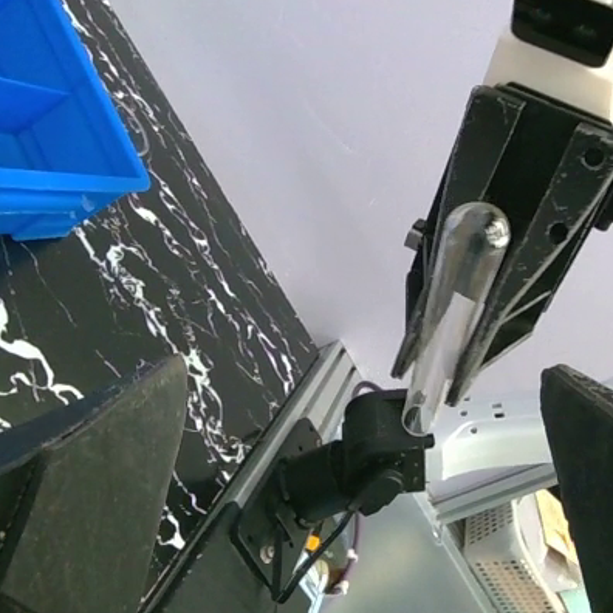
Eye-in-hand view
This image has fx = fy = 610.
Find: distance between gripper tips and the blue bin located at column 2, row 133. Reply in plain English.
Measured from the fingertips, the blue bin located at column 2, row 133 is 16.5in away.
